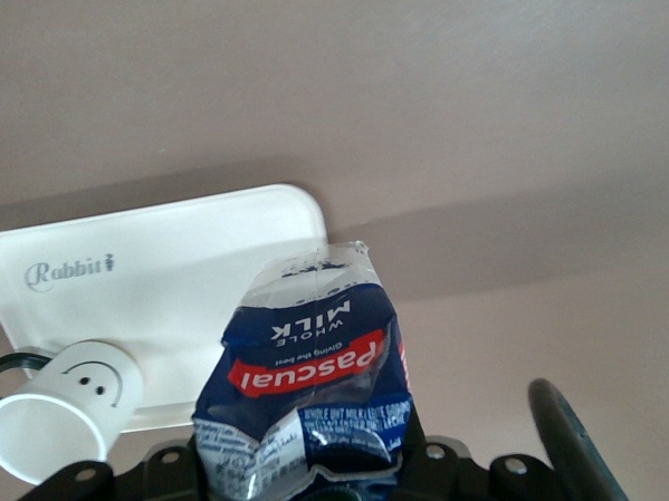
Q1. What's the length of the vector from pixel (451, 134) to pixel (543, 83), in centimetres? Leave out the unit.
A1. 7.6

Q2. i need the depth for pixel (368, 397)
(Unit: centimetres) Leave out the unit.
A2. 10.0

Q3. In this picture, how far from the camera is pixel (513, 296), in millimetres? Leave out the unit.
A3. 380

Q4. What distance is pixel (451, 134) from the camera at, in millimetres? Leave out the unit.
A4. 335

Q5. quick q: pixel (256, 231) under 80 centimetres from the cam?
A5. yes

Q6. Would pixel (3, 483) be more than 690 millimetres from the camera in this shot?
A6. no

